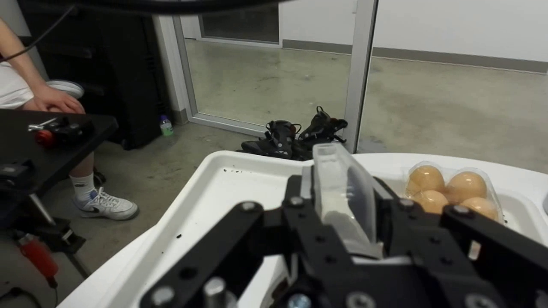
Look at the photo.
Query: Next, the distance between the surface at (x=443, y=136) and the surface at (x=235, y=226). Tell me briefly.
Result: I'd say 2.14 m.
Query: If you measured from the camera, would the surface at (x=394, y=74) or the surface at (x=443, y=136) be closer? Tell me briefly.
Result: The surface at (x=443, y=136) is in front.
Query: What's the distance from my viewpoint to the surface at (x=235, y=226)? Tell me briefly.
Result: The depth is 0.11 m.
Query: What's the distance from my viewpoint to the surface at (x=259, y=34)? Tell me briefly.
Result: Maybe 2.97 m.
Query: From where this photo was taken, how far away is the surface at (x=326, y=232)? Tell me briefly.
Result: Roughly 0.10 m from the viewpoint.
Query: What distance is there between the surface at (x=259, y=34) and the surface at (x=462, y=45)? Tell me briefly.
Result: They're about 1.70 m apart.
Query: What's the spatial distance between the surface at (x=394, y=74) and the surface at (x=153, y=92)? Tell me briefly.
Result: I'd say 1.94 m.
